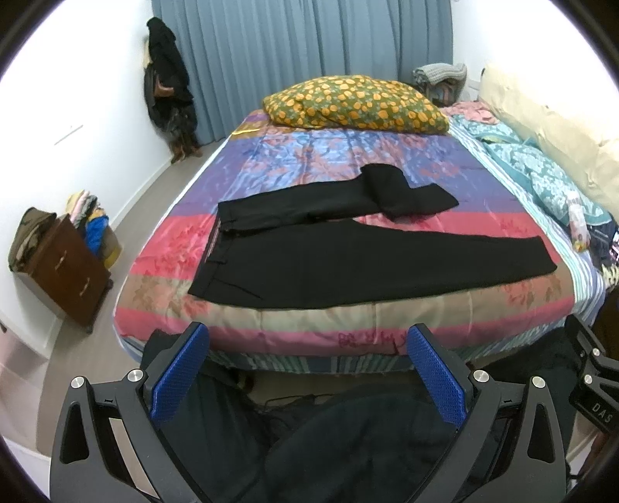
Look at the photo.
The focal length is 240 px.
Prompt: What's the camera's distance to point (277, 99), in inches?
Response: 46.9 in from the camera.

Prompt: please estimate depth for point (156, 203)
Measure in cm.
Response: Roughly 177.4 cm from the viewpoint.

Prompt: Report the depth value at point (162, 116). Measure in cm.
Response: It's about 182.4 cm away.

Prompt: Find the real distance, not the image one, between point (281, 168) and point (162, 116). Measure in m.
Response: Looks like 2.029 m.

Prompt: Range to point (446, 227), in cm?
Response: Its depth is about 55.1 cm.

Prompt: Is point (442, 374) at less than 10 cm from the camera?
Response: Yes

